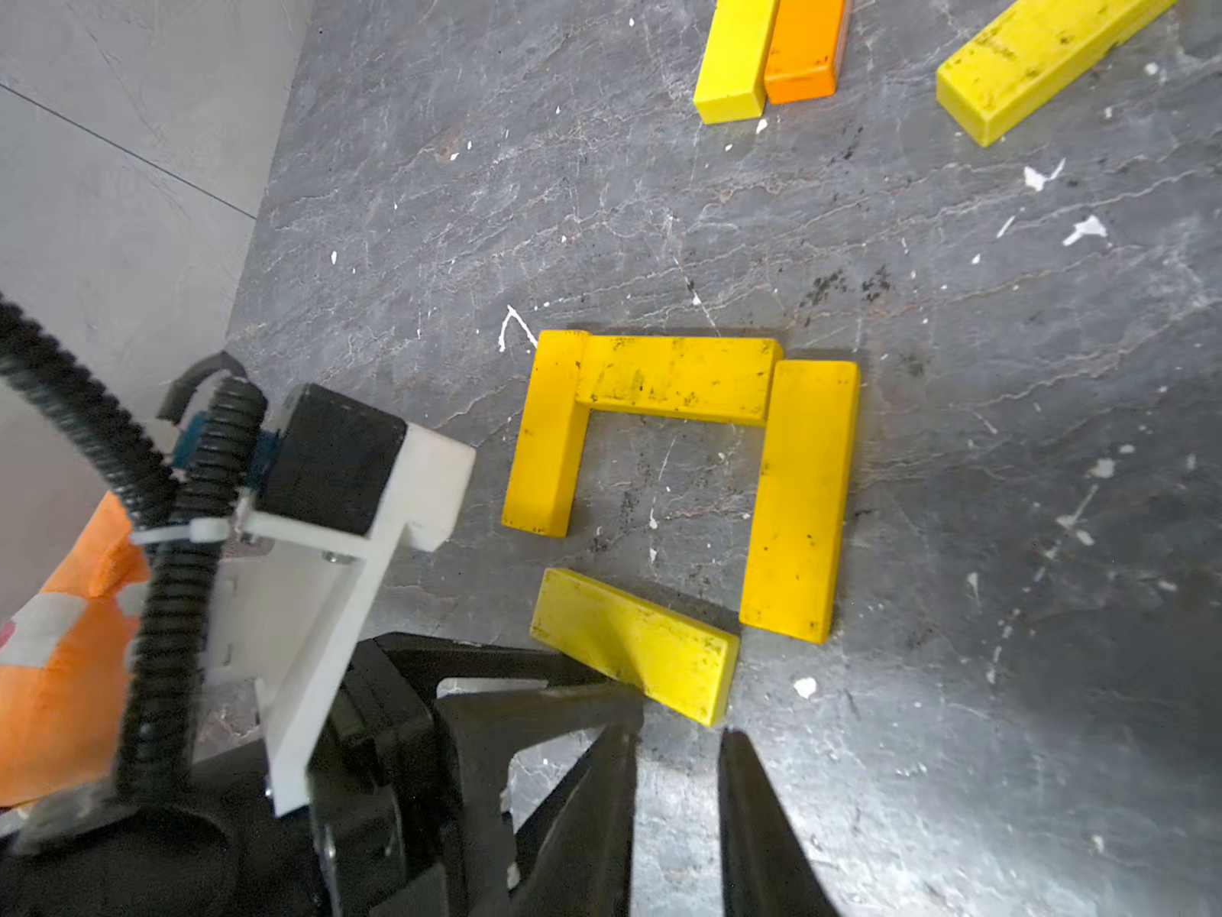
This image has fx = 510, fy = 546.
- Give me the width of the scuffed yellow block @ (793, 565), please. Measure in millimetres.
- Close to 30 mm.
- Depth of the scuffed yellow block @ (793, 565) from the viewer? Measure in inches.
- Maybe 6.8 in.
